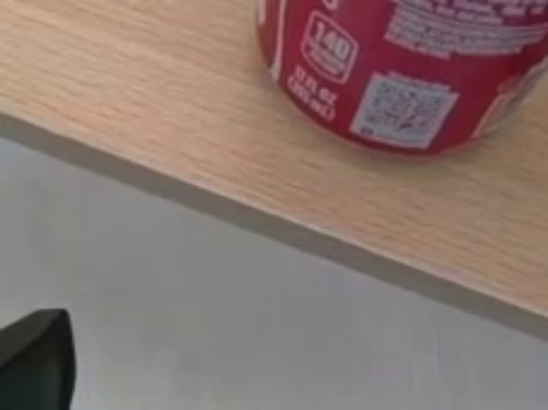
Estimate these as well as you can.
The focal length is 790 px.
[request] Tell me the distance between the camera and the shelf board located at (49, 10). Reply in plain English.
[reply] The camera is separated from the shelf board located at (49, 10) by 18.1 cm.
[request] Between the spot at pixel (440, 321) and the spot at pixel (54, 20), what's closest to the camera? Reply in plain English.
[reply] Between the spot at pixel (440, 321) and the spot at pixel (54, 20), the one that comes first in depth is the spot at pixel (54, 20).
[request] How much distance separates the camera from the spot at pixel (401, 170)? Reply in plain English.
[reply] Along the camera's viewing axis, the spot at pixel (401, 170) is 17.8 cm out.
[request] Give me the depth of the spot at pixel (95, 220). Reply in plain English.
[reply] Looking through the camera, the spot at pixel (95, 220) is about 32.2 cm away.
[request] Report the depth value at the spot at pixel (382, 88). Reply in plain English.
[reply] From where the picture was taken, the spot at pixel (382, 88) is about 15.6 cm away.
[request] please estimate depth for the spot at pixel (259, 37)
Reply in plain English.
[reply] The distance between the lens and the spot at pixel (259, 37) is 18.3 cm.
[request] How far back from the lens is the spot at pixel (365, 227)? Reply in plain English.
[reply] In camera coordinates, the spot at pixel (365, 227) has a depth of 16.9 cm.
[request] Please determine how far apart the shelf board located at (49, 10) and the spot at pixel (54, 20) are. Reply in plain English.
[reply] Taking depth into account, the shelf board located at (49, 10) and the spot at pixel (54, 20) are 0.3 cm apart.
